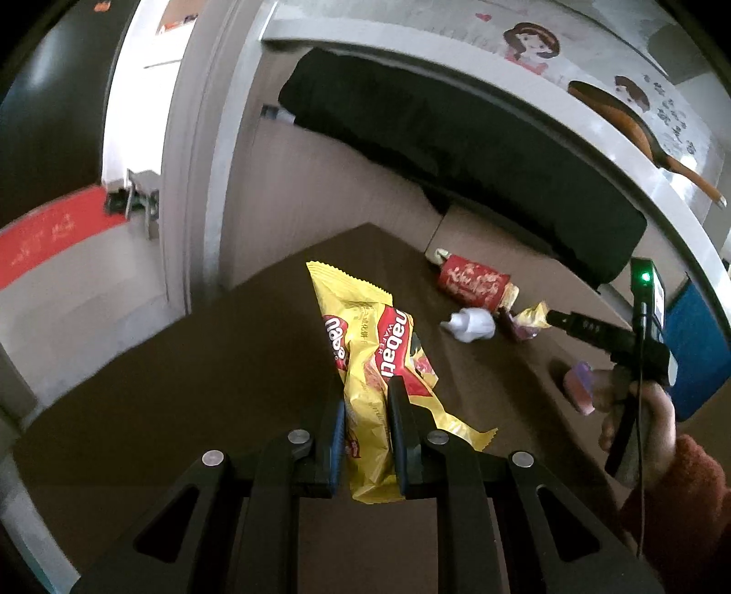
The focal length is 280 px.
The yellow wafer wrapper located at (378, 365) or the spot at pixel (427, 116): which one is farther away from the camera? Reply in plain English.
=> It's the spot at pixel (427, 116).
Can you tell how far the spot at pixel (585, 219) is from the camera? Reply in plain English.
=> It's about 30.1 centimetres away.
